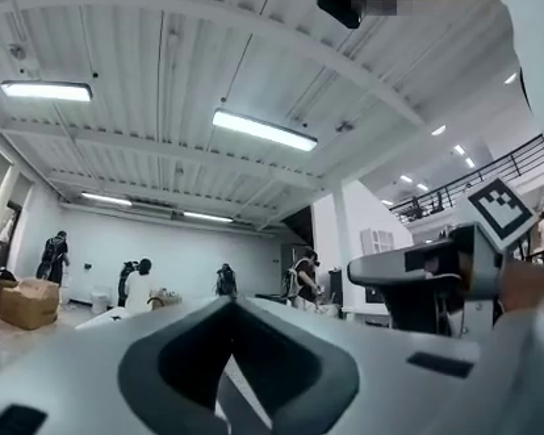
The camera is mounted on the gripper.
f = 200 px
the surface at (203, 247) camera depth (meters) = 4.81
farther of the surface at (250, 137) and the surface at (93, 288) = surface at (93, 288)
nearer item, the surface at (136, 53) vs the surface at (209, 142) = surface at (136, 53)
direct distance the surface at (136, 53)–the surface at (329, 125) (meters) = 2.31
